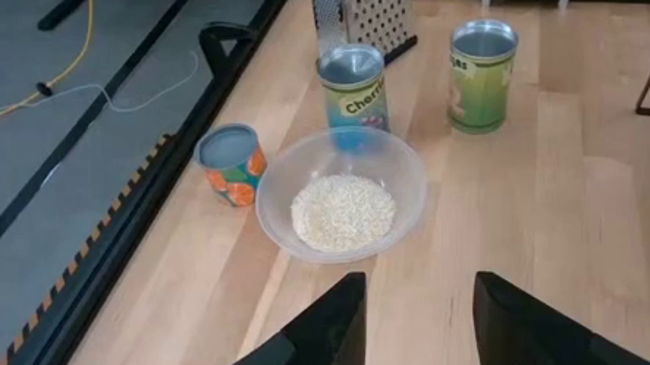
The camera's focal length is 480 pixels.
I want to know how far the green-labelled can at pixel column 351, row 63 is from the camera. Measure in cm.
47.6 cm
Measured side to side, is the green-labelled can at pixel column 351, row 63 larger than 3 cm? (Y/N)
Y
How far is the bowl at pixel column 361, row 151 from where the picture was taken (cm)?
48.4 cm
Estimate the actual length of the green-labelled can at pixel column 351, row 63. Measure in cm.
8.1 cm
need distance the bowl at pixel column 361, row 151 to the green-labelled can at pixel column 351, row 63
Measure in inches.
3.5 in
